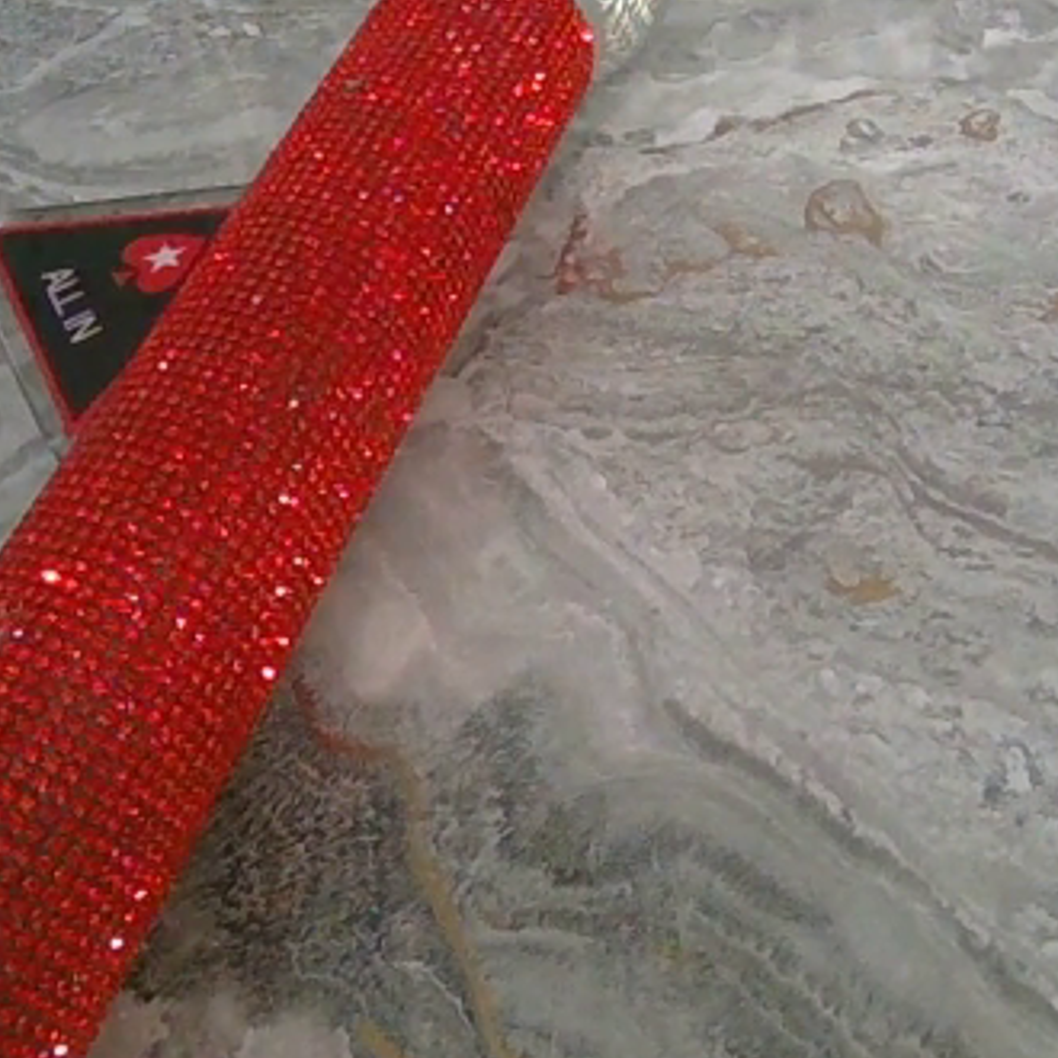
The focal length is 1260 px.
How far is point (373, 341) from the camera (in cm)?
17.1
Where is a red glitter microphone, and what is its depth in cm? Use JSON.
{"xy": [59, 748], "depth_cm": 13.4}
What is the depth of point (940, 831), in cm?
15.1
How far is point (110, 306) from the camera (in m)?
0.216
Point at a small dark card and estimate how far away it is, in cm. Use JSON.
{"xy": [88, 274], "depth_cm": 22.2}
